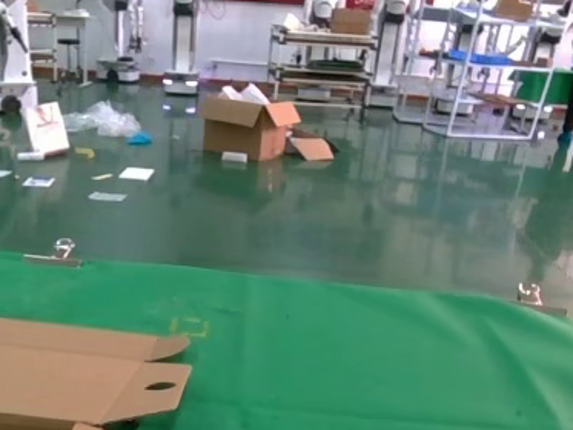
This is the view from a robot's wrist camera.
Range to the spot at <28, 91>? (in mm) The spot at <28, 91> sits about 4538 millimetres away.
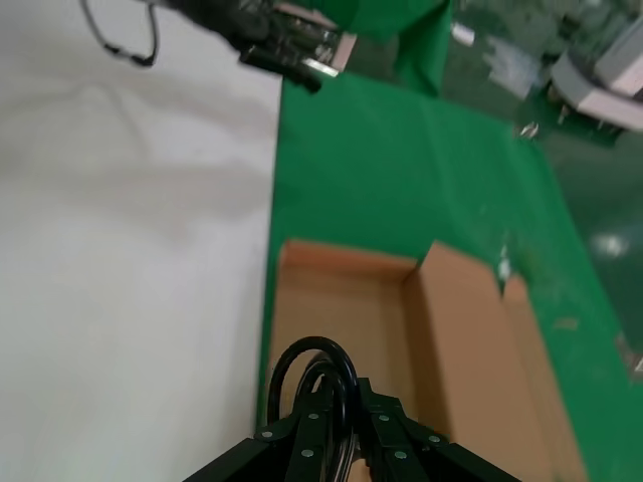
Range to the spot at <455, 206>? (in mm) The spot at <455, 206> sits about 678 millimetres away.
